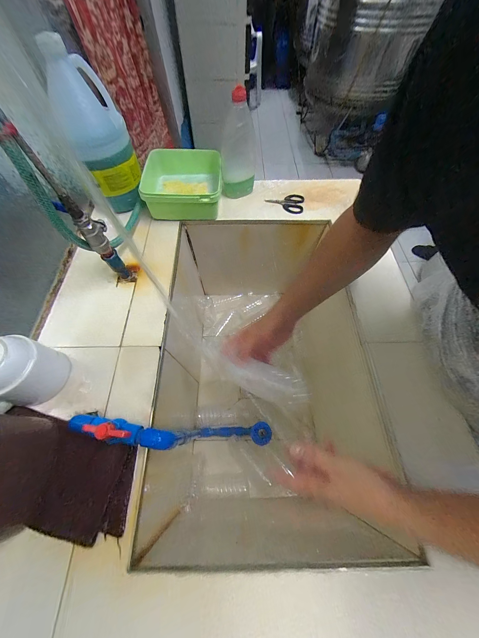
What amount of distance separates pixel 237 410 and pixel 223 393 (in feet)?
0.29

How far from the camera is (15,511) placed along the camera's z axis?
0.29 meters

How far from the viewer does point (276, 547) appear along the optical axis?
1.108ft

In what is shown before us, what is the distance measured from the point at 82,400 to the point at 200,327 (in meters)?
0.46

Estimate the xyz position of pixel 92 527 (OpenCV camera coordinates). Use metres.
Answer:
(-0.204, 0.289, 0.313)

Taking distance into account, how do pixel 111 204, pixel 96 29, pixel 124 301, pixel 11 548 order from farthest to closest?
1. pixel 96 29
2. pixel 111 204
3. pixel 124 301
4. pixel 11 548

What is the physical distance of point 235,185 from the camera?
2.018 feet

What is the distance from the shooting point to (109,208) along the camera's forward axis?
1.954ft

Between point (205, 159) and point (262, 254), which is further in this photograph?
point (262, 254)

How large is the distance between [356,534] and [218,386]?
20.01 inches

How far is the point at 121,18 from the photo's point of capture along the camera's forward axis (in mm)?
890

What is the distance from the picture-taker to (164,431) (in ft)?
1.13

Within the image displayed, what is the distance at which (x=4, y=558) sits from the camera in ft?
1.00

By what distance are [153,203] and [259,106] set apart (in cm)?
225.8

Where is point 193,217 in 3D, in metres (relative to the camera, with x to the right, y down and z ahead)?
(-0.120, -0.267, 0.595)

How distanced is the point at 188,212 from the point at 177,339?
0.41 meters

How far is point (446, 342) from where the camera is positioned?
1.060 ft

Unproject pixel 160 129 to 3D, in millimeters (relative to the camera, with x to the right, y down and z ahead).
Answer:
(-490, -1185, 1410)

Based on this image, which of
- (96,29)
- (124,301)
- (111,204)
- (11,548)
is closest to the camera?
(11,548)

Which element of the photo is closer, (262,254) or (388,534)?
(388,534)

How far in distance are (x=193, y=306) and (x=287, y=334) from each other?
0.50 meters

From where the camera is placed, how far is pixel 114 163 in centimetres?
53.2

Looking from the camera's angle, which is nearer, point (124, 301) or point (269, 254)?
point (124, 301)
